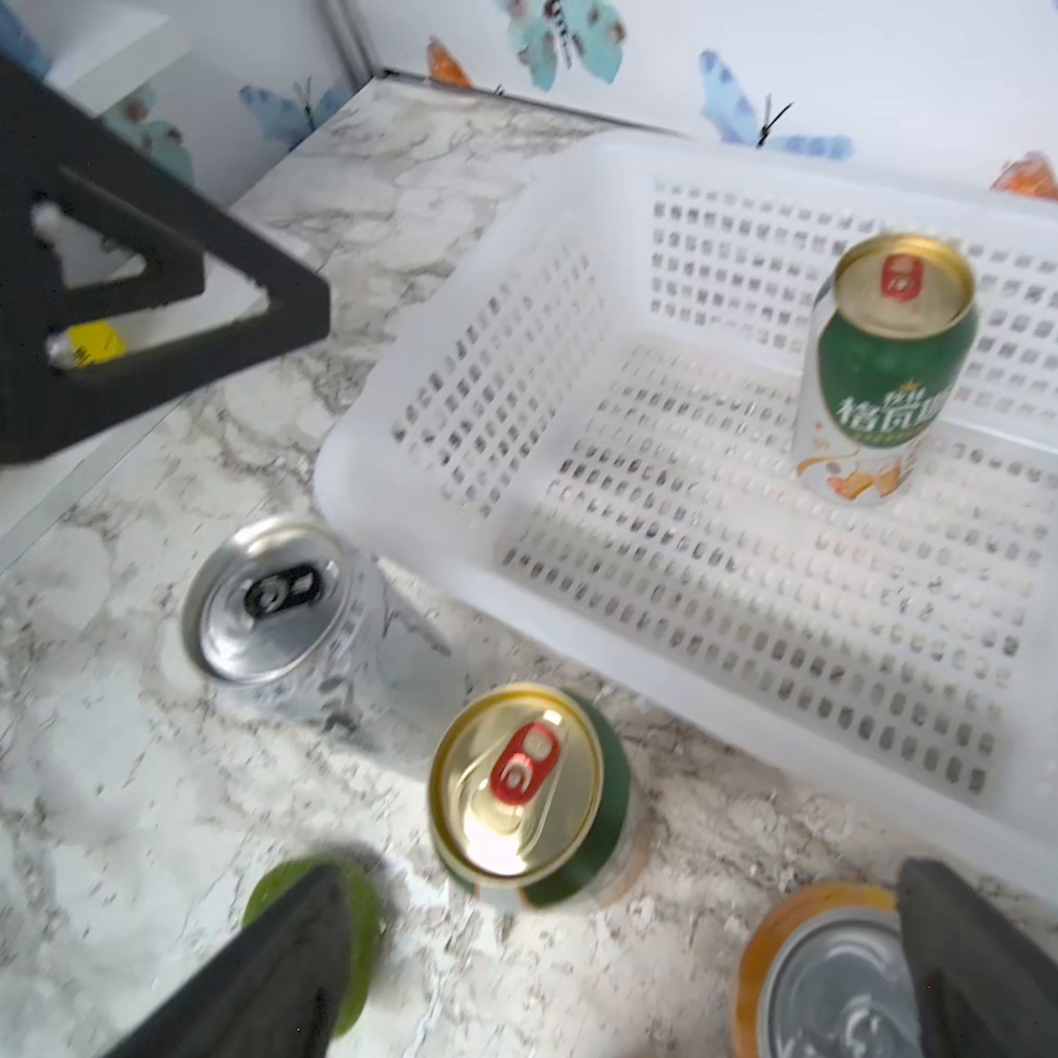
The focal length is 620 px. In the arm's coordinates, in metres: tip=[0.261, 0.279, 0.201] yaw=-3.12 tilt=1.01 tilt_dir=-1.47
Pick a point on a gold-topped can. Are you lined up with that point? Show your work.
Gold-topped can: pixel (540, 811)
Going straight down, the gripper lands at: (670, 937)
Error right in the image ≈ -0.031 m
Error up in the image ≈ 0.028 m
Image right, in the arm's axes = (cos(yaw), sin(yaw)) = (cos(-3.12), sin(-3.12)) = (-1.000, -0.022)
Image up, in the arm's axes = (-sin(yaw), cos(yaw)) = (0.022, -1.000)
Move = error right * image right + error up * image up = -0.031 * (-1.000, -0.022) + 0.028 * (0.022, -1.000) = (0.032, -0.027) m
Target = tip + move = (0.261, 0.279) + (0.032, -0.027) = (0.293, 0.252) m
Distance to move = sqrt(0.032^2 + (-0.027)^2) = 0.042 m
Lined up (within 0.02 m)? 0.042 >= 0.02, so no
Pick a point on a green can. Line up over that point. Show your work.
Green can: pixel (891, 321)
Going straight down, the gripper lands at: (670, 937)
Error right in the image ≈ 0.099 m
Error up in the image ≈ 0.190 m
Image right, in the arm's axes = (cos(yaw), sin(yaw)) = (cos(-3.12), sin(-3.12)) = (-1.000, -0.022)
Image up, in the arm's axes = (-sin(yaw), cos(yaw)) = (0.022, -1.000)
Move = error right * image right + error up * image up = 0.099 * (-1.000, -0.022) + 0.190 * (0.022, -1.000) = (-0.095, -0.192) m
Target = tip + move = (0.261, 0.279) + (-0.095, -0.192) = (0.166, 0.087) m
Distance to move = sqrt((-0.095)^2 + (-0.192)^2) = 0.214 m
Lined up to begin with (within 0.02 m)? 0.214 >= 0.02, so no
